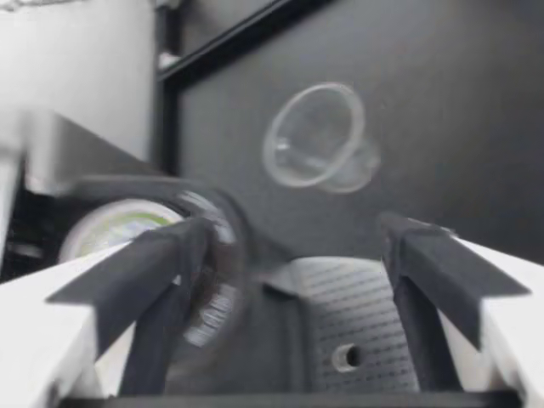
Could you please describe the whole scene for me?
A clear plastic cup lies on its side on a dark surface, seen between two gripper fingers at the lower edges of the view. On the left is a dark object with a round, pale and green item in or on it, and near the bottom is a grey ridged surface with a small round hole. The picture is somewhat blurry.
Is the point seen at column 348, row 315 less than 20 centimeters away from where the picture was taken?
No
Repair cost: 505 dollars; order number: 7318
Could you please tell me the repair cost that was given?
The repair cost is 505 dollars.
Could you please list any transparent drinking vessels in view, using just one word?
Cup
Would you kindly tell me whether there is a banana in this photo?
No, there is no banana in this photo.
